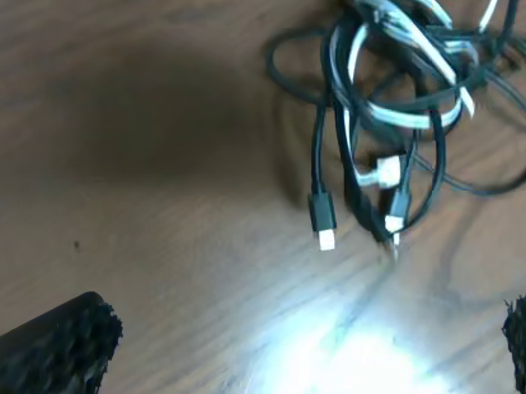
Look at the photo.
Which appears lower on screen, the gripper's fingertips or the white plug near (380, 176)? the gripper's fingertips
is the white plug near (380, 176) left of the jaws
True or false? false
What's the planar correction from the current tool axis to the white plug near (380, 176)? 39 mm to the right, then 32 mm down
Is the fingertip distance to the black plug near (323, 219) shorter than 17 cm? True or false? true
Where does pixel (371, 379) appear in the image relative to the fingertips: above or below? below
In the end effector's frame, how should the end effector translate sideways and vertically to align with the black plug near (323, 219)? 6 mm to the right, then 36 mm down
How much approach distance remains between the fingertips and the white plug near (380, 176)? 141 mm
